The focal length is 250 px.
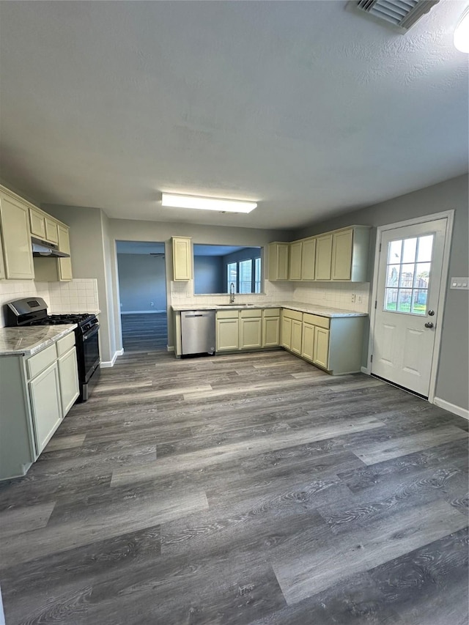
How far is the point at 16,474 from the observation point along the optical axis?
1844mm

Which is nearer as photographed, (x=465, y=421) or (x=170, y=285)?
(x=465, y=421)

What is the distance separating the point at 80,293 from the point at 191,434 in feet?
9.47

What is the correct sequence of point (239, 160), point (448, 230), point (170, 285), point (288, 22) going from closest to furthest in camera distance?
1. point (288, 22)
2. point (239, 160)
3. point (448, 230)
4. point (170, 285)

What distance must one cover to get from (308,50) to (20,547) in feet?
9.62

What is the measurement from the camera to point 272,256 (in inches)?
212

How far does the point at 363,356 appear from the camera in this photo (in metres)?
3.92

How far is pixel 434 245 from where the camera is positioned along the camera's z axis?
9.41 ft

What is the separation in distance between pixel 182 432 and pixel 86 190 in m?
3.00

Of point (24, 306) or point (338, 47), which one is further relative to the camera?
point (24, 306)

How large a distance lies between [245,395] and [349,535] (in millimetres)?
1807

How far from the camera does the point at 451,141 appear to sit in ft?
6.51

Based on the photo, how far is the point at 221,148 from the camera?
2.09 metres

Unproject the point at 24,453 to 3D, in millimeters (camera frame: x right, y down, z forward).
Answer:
(-1533, 1027, 1844)

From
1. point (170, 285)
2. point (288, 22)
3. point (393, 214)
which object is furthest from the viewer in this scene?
point (170, 285)

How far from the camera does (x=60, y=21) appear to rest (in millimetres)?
1072

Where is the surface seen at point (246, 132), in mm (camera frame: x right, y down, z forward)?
(90, -1334, 1877)

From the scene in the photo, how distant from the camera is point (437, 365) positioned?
113 inches

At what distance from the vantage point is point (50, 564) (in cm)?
128

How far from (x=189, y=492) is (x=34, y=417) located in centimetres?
127

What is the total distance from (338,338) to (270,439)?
2.08 m

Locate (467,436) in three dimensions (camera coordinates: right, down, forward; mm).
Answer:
(2149, 1144, 2332)

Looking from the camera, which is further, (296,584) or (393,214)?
(393,214)
